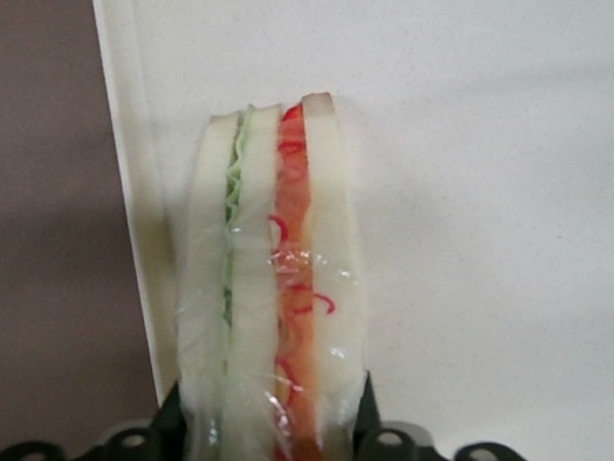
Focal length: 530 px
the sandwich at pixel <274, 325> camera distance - 133 mm
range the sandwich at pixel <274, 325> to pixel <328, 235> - 29 mm
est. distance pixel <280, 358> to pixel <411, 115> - 113 mm
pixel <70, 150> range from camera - 207 mm
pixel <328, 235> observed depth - 146 mm
